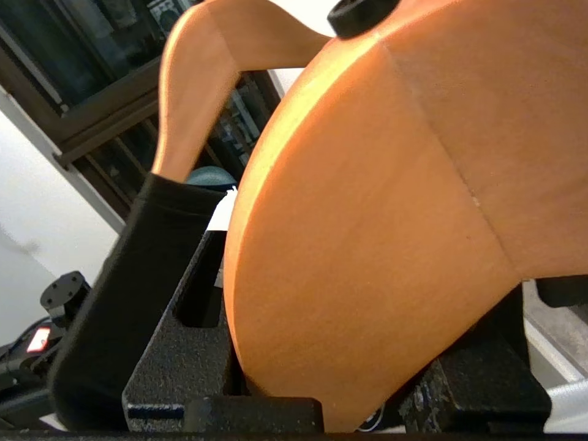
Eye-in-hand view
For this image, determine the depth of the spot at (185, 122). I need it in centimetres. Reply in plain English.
The spot at (185, 122) is at a depth of 23 centimeters.

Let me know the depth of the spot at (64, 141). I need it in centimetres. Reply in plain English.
The distance from the camera to the spot at (64, 141) is 133 centimeters.

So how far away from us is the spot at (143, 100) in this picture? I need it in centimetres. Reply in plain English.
The camera sees the spot at (143, 100) at a depth of 133 centimeters.

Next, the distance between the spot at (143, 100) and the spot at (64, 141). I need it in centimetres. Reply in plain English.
A straight line from the spot at (143, 100) to the spot at (64, 141) would be 31 centimeters long.

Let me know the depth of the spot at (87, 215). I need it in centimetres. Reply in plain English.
From the lens, the spot at (87, 215) is about 140 centimeters away.

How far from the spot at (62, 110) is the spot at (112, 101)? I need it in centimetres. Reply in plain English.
The spot at (62, 110) lies at a distance from the spot at (112, 101) of about 18 centimeters.

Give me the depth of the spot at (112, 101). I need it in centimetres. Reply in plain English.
By my estimate, the spot at (112, 101) is 132 centimeters from the camera.

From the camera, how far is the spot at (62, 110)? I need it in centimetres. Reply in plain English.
From the lens, the spot at (62, 110) is about 131 centimeters away.

